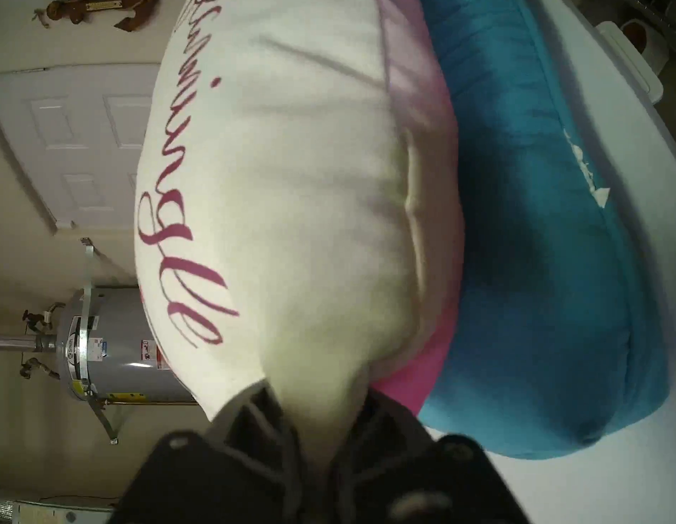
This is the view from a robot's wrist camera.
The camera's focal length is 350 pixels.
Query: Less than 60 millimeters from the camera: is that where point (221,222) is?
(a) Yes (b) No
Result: (b)
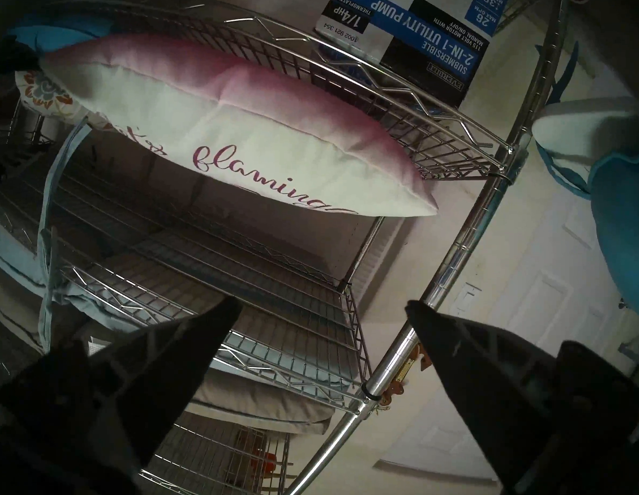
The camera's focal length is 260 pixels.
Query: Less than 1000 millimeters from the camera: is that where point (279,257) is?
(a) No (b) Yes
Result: (b)
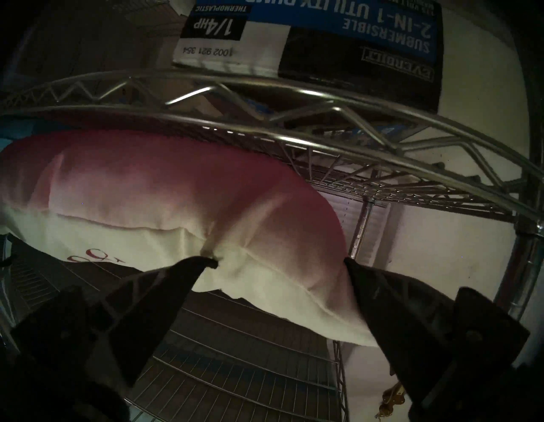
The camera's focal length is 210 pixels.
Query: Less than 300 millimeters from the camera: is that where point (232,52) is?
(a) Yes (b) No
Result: (a)
